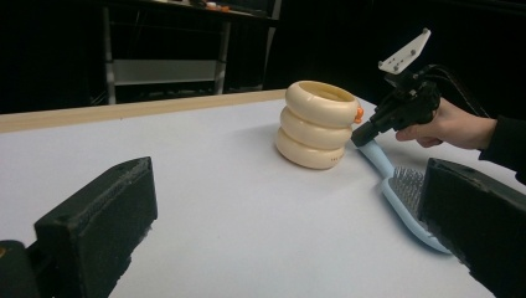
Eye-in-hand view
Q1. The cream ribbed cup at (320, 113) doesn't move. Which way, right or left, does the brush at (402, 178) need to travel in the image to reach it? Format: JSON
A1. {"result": "left"}

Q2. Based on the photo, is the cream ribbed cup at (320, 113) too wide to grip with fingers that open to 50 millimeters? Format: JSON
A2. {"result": true}

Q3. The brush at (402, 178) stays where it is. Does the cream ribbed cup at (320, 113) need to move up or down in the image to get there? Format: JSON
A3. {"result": "down"}

